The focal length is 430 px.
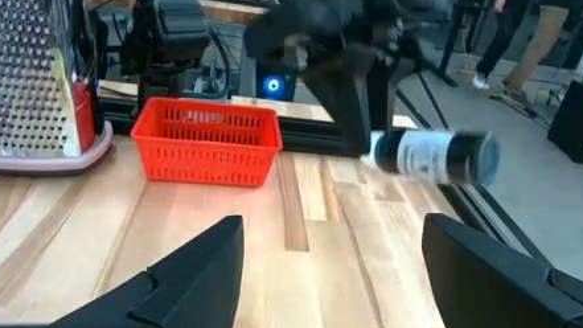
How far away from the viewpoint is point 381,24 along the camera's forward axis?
0.325 metres

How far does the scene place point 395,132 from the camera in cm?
32.1

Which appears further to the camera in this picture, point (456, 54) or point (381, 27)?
point (456, 54)

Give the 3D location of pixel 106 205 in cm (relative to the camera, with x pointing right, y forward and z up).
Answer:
(-17.7, 41.6, -4.0)

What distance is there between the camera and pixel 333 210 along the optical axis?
0.467 metres

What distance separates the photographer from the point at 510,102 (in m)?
3.980

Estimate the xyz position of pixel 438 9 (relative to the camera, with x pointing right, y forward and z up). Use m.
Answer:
(0.107, 0.312, 0.112)

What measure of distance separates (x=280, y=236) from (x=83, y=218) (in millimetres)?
180

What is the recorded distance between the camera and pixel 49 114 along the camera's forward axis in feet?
1.377

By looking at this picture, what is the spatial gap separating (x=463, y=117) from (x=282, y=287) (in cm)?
348.7

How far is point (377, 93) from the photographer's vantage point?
351 millimetres

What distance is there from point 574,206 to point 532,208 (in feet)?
1.009

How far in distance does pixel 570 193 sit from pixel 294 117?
249.7 centimetres

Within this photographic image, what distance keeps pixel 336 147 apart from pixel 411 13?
0.931 feet

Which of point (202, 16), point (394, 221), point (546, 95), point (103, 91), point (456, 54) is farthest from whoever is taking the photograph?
point (456, 54)

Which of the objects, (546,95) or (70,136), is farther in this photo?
(546,95)

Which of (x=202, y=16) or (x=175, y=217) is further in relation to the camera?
(x=202, y=16)

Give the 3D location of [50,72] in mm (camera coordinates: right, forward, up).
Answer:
(-223, 404, 85)

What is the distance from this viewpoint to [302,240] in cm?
41.4

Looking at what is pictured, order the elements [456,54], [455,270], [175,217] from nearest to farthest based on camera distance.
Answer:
1. [455,270]
2. [175,217]
3. [456,54]

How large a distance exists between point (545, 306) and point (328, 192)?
43.9 centimetres

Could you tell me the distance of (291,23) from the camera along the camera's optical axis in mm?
270

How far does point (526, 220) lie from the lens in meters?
2.184
